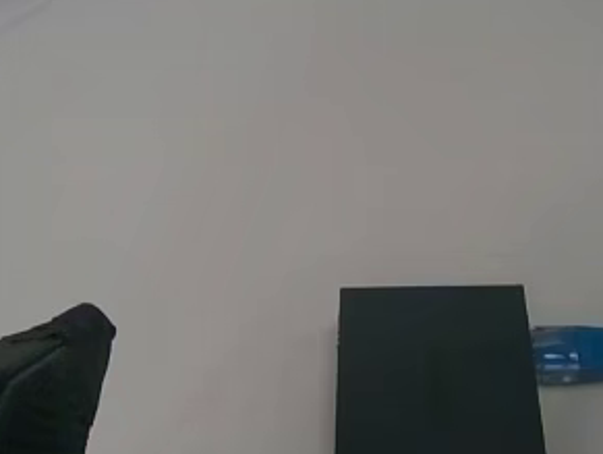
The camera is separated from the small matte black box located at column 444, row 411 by 17 centimeters.
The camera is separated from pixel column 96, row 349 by 10 centimeters.
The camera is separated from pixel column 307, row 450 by 19 centimeters.
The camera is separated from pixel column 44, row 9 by 32 centimeters.
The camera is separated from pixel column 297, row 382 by 21 centimeters.
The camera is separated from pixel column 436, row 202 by 24 centimeters.
